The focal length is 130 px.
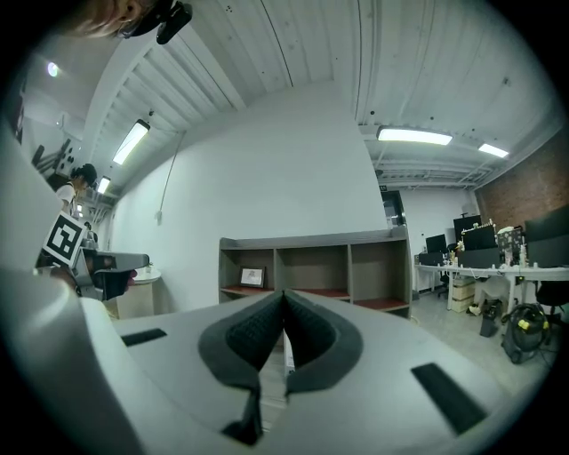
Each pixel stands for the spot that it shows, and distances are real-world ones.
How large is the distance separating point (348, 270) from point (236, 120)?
152.7 centimetres

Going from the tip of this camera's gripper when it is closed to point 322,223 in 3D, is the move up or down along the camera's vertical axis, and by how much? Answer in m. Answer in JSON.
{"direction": "up", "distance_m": 0.066}

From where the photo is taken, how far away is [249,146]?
93.6cm

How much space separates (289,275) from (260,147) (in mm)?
882

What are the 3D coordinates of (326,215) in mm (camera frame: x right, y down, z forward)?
(221, -55, 681)

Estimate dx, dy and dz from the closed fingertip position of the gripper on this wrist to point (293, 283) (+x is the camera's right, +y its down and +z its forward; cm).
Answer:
(5.4, 23.3, 53.5)

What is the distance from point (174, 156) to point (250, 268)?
5.569 feet

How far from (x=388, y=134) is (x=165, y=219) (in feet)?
8.335

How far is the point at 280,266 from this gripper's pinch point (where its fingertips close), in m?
0.510

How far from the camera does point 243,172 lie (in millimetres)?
891

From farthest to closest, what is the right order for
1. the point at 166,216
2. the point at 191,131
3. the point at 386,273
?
the point at 191,131, the point at 166,216, the point at 386,273

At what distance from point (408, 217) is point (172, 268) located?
439.0 cm

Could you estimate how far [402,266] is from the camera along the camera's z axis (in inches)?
17.90

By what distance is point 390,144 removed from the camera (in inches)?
64.69

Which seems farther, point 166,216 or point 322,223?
point 166,216

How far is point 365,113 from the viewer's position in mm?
1246

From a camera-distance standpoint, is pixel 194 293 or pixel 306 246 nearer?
pixel 306 246

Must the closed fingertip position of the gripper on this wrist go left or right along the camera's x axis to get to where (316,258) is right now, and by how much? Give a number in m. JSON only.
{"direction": "right", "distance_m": 0.162}

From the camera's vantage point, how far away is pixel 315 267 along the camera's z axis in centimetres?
63.1

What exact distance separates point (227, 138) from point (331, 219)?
3.752ft

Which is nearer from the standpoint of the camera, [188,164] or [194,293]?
[194,293]

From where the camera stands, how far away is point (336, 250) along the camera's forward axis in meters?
0.620

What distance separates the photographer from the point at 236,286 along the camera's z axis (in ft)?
2.199

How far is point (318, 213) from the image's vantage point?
0.695m

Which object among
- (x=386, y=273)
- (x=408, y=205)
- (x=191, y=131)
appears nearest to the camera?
(x=386, y=273)

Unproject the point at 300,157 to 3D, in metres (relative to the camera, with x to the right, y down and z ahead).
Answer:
(0.099, -0.435, 0.794)

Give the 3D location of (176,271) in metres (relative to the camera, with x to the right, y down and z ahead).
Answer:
(-0.893, 0.376, 0.903)
